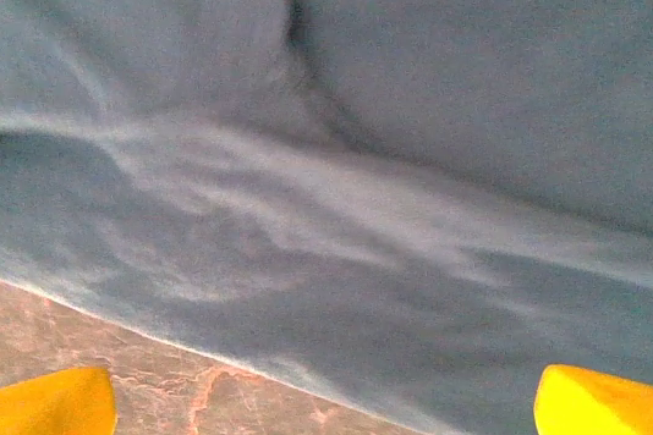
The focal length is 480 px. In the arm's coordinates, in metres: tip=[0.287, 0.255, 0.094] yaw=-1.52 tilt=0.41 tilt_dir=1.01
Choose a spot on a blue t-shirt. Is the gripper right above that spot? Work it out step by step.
Blue t-shirt: pixel (355, 139)
Going straight down, the gripper lands at: (398, 267)
Offset right in the picture ≈ -0.015 m
Offset up in the picture ≈ 0.043 m
Picture right, in the arm's axes = (cos(yaw), sin(yaw)) = (cos(-1.52), sin(-1.52)) = (0.051, -0.999)
Picture up, in the arm's axes = (-sin(yaw), cos(yaw)) = (0.999, 0.051)
Move = offset right × picture right + offset up × picture up = -0.015 × (0.051, -0.999) + 0.043 × (0.999, 0.051) = (0.042, 0.017) m
Goal = tip + move = (0.287, 0.255) + (0.042, 0.017) = (0.329, 0.272) m
Distance to move = √(0.042² + 0.017²) = 0.045 m
Lined up (within 0.02 m)? 0.045 ≥ 0.02, so no
